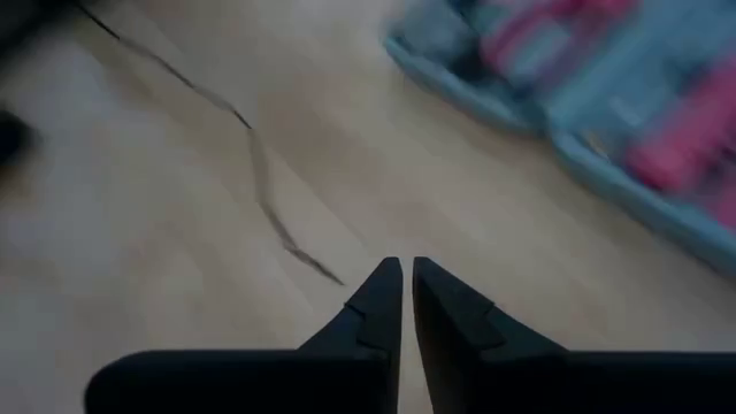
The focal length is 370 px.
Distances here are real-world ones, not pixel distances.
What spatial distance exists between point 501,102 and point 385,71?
0.308ft

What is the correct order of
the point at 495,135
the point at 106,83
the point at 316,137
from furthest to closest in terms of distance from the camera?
the point at 106,83, the point at 316,137, the point at 495,135

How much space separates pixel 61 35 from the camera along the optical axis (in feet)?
1.363

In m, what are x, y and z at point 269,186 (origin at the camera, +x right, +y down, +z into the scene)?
(-0.067, -0.014, 0.245)

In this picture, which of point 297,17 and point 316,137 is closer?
point 316,137

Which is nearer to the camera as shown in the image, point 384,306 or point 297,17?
point 384,306

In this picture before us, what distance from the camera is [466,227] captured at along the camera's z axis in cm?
19.8

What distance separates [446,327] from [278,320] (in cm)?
15.2

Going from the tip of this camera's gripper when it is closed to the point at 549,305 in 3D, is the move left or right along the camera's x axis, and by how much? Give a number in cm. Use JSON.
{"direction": "right", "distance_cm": 7.1}

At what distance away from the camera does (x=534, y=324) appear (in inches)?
6.70

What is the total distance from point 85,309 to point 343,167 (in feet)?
0.638

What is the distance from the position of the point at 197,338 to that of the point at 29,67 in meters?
0.405

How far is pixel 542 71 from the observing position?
20.1 centimetres

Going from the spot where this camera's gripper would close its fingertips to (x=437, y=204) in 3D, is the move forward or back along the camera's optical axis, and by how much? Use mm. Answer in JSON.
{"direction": "forward", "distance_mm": 99}

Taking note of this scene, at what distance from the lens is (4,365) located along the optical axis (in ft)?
0.797

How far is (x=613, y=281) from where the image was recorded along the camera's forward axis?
0.168 m

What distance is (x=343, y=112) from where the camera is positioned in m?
0.255

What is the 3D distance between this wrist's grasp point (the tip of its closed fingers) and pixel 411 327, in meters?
0.086

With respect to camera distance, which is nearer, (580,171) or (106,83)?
(580,171)

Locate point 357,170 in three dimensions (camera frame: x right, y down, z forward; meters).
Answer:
(-0.009, -0.023, 0.232)

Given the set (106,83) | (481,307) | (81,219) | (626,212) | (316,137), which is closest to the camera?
(481,307)

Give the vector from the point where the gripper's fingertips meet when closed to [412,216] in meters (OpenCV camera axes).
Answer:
(0.012, -0.014, 0.100)

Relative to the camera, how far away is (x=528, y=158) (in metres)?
0.204

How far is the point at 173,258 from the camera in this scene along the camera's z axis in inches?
9.54

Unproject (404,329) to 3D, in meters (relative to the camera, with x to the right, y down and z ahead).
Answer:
(0.016, 0.060, 0.185)

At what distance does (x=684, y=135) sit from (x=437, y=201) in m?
0.115
